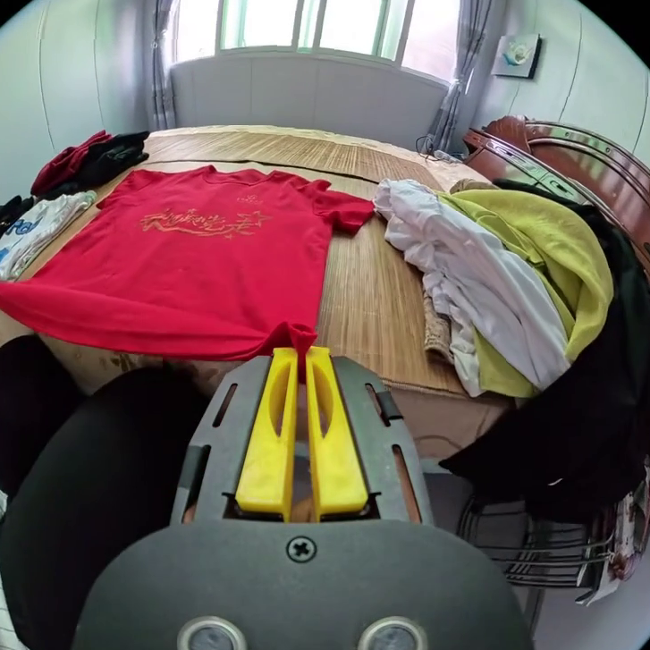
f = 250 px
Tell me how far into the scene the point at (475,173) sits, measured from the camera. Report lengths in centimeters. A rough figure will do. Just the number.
146
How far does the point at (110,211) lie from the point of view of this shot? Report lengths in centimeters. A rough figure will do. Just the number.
52
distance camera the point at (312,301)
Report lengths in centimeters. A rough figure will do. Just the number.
40
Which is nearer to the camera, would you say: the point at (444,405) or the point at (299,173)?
point at (444,405)
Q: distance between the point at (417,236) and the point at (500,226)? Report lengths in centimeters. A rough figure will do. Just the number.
16
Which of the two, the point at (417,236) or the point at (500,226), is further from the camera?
point at (417,236)
